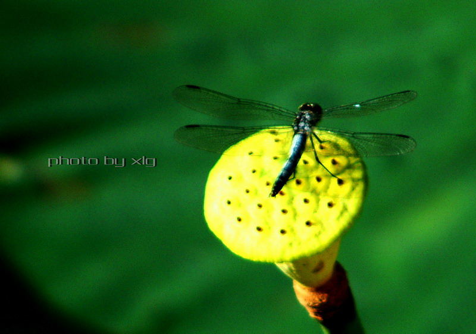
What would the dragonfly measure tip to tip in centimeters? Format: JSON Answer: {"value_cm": 7.2}
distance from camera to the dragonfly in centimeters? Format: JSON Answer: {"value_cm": 23.9}
